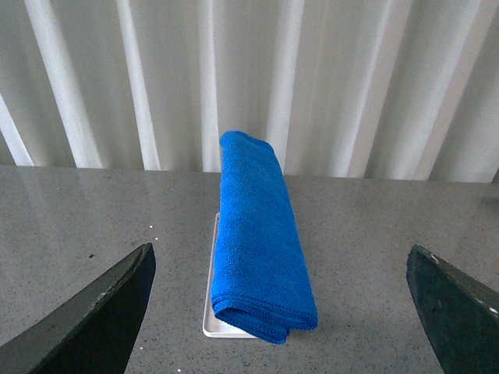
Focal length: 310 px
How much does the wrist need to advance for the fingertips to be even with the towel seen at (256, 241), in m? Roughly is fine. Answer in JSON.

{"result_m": 0.19}

